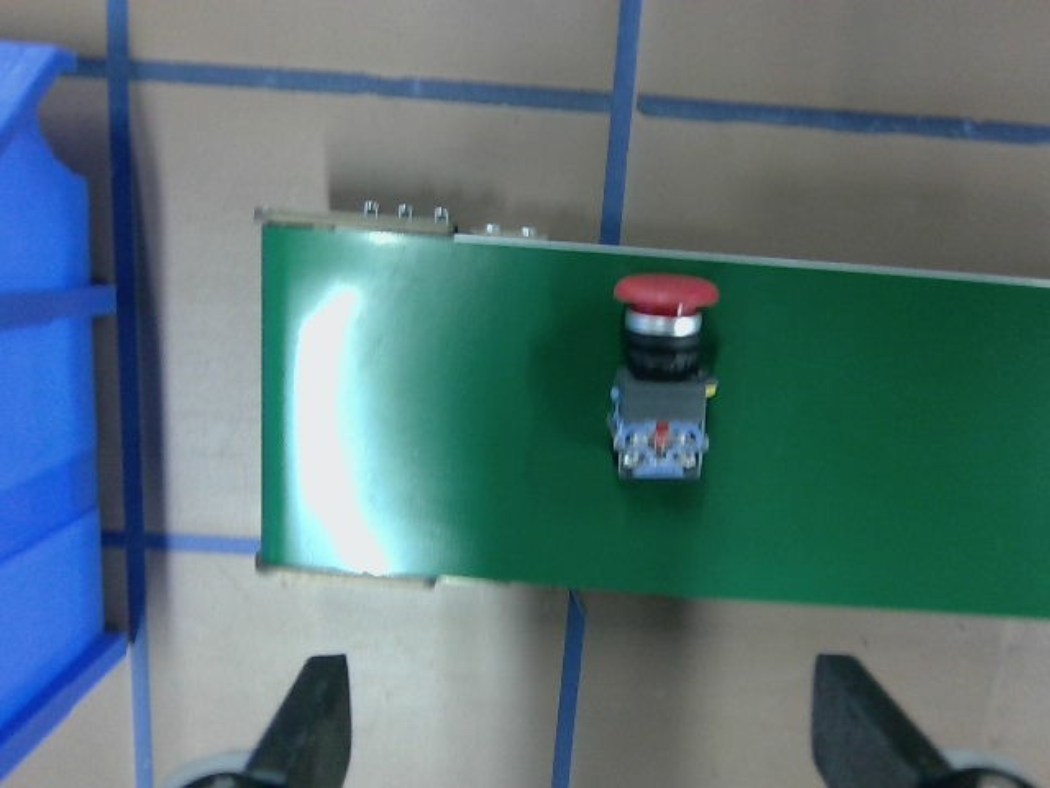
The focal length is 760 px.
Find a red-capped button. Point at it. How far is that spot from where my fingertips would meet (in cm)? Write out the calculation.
Where the fingertips would meet: pixel (588, 670), depth: about 16.0 cm
Red-capped button: pixel (650, 294), depth: about 29.9 cm
Forward = object depth - fingertip depth = 29.9 - 16.0 = 13.9 cm
Right of the fingertips: about 3.5 cm
Down from the fingertips: about -9.8 cm
Straight-line distance = sqrt(forward^2 + right^2 + down^2) = sqrt(13.9^2 + 3.5^2 + (-9.8)^2) = 17.4 cm
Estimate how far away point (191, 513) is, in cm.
40.7
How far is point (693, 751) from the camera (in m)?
0.434
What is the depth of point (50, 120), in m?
0.366
